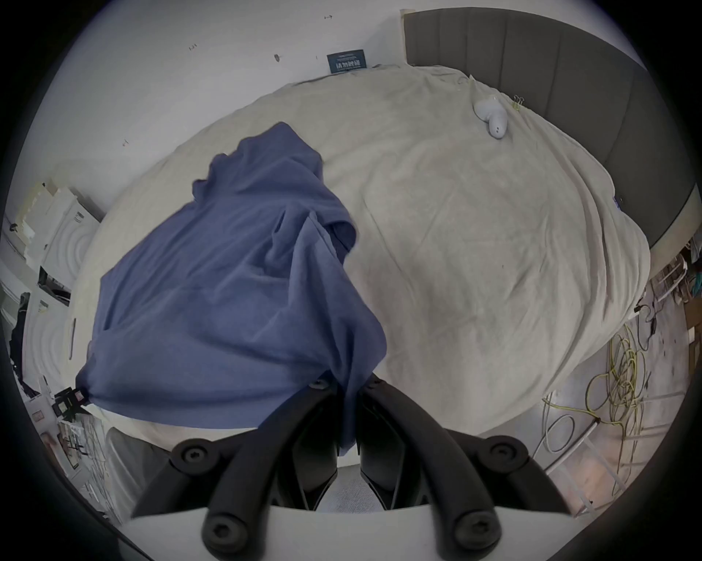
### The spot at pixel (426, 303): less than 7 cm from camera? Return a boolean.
False

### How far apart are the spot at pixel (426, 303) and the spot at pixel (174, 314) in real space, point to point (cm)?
27.6 cm

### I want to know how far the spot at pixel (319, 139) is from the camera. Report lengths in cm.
27.8 cm

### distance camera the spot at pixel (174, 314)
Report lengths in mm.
190 mm

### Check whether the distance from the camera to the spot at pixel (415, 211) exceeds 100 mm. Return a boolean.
True

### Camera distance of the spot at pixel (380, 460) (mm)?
64 mm

